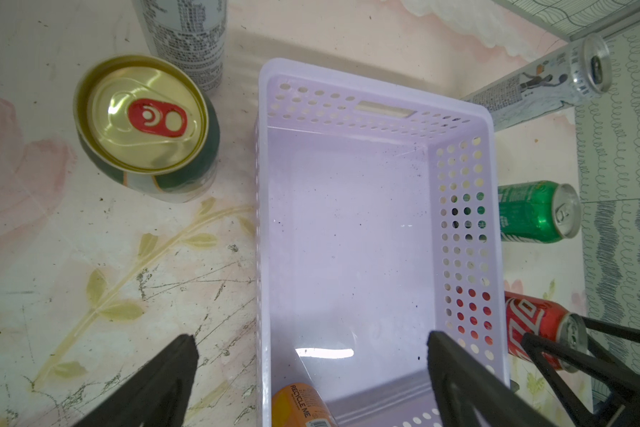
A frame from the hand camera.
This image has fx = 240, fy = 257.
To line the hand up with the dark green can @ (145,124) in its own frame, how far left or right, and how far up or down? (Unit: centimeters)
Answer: Left by 7.9 cm; up by 7.0 cm.
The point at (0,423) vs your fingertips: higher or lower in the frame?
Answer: Lower.
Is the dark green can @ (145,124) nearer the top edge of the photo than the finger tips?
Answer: Yes.
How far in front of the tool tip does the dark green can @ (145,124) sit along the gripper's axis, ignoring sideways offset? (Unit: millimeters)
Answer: Approximately 58 mm.
